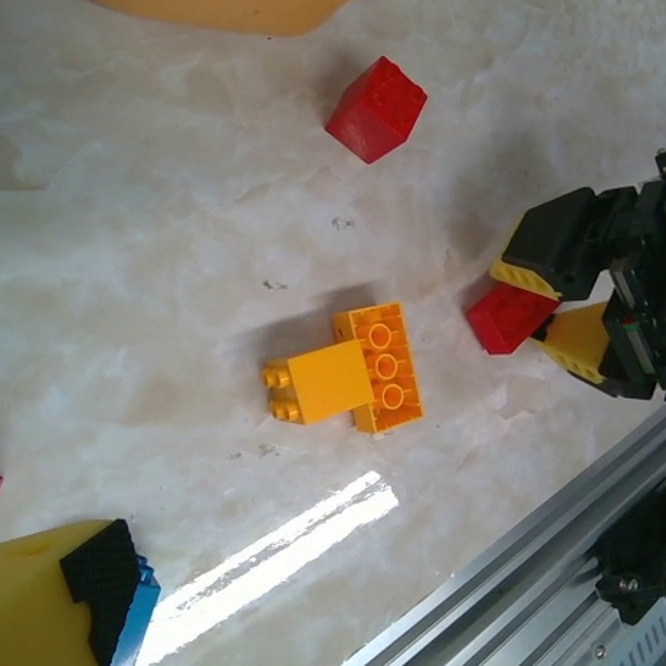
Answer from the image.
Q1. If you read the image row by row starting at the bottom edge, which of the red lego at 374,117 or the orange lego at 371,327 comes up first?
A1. The orange lego.

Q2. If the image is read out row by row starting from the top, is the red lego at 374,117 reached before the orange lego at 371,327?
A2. Yes.

